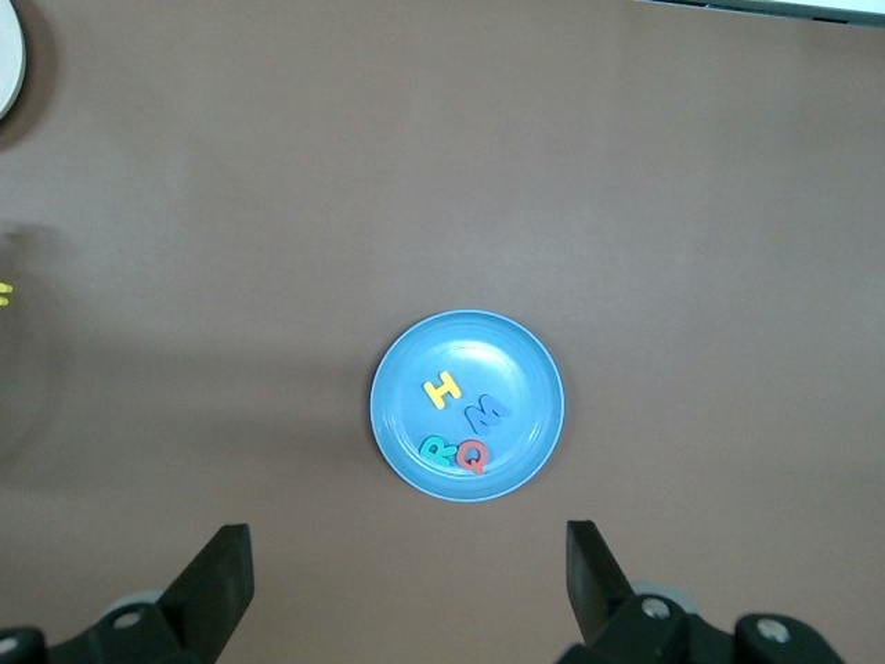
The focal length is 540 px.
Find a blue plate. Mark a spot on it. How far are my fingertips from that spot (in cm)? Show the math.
Where the fingertips would meet: pixel (410, 529), depth ≈ 16.4 cm
Blue plate: pixel (468, 401), depth ≈ 56.0 cm
Ahead = object depth − fingertip depth = 56.0 − 16.4 = 39.6 cm
Right of the fingertips ≈ 3.4 cm
Down from the fingertips ≈ 1.1 cm
Straight-line distance = √(ahead² + right² + down²) = √(39.6² + 3.4² + 1.1²) = 39.8 cm
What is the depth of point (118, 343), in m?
0.560
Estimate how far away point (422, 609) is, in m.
0.576
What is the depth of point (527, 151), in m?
0.562
